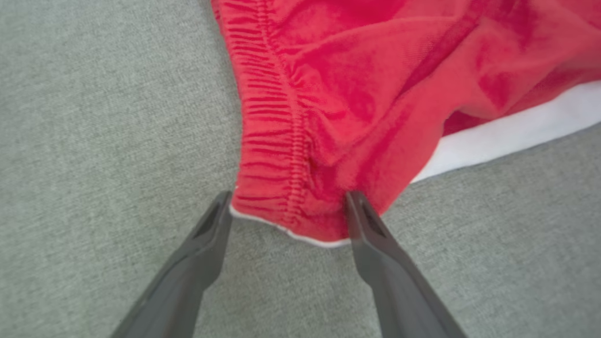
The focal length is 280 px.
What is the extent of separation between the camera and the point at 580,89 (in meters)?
0.120

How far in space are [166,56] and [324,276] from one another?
4.34 inches

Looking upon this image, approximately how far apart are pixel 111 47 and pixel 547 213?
0.194 metres

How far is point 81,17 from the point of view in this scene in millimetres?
126

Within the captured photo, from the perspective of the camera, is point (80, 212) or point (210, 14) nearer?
point (80, 212)

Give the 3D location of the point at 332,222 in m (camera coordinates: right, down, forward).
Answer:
(0.011, 0.019, 0.100)

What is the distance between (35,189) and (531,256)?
18.8cm

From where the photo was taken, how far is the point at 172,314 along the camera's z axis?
0.201ft

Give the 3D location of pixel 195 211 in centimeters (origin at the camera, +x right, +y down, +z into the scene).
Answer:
(-3.8, 1.5, 9.9)

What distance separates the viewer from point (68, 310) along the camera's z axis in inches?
3.44

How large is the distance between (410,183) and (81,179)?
0.123 meters

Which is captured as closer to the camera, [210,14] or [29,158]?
[29,158]

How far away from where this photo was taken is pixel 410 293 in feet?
0.213

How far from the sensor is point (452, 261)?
0.340 ft

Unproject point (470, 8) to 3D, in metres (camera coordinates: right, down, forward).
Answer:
(0.069, -0.065, 0.117)

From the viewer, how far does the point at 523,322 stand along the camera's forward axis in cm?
10.3

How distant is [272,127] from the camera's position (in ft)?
0.316

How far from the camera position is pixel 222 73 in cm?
11.6

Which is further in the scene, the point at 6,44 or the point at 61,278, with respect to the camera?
the point at 6,44

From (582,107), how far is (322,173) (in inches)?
4.56

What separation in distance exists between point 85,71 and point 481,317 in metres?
0.184
